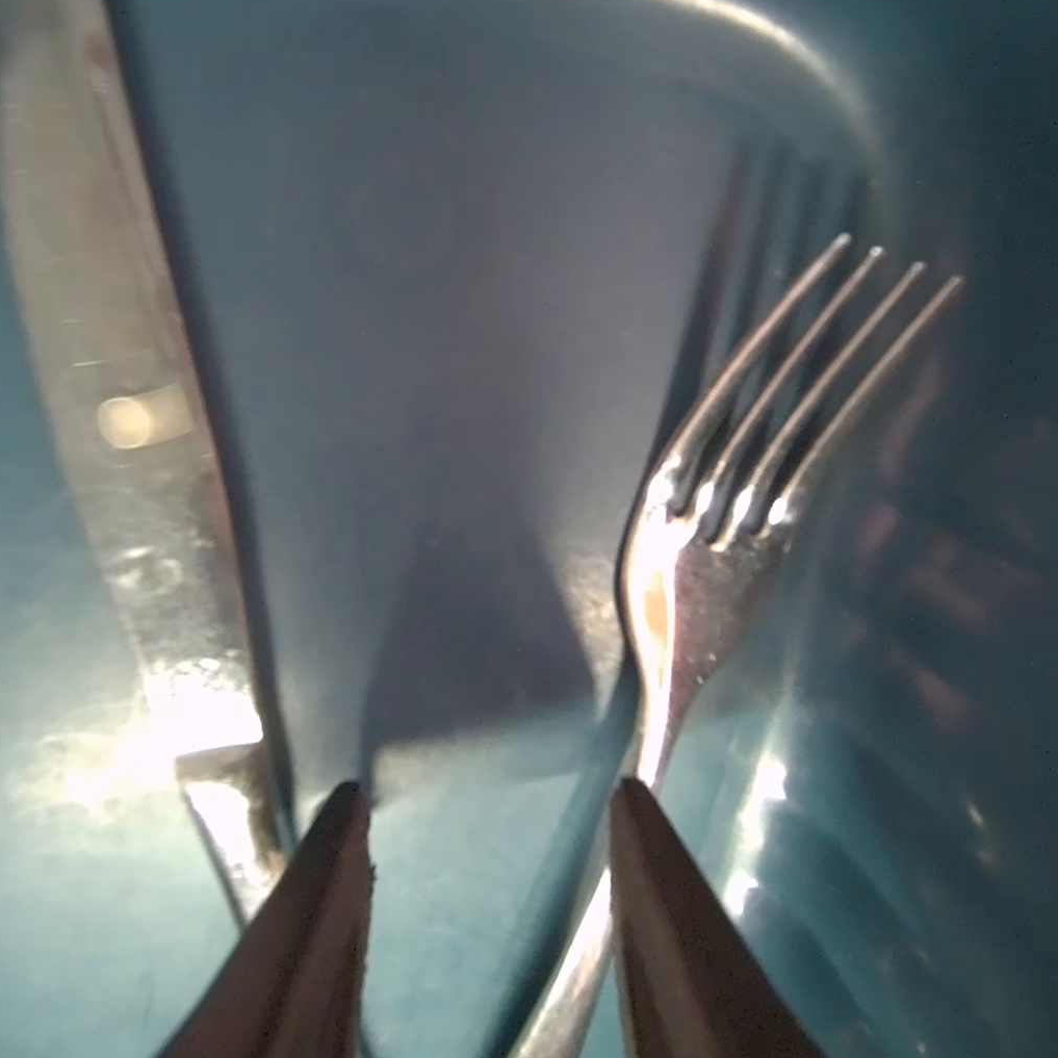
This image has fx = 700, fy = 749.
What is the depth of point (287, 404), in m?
0.088
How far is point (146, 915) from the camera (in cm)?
10.5
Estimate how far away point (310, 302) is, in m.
0.085
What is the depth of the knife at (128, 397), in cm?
8.4
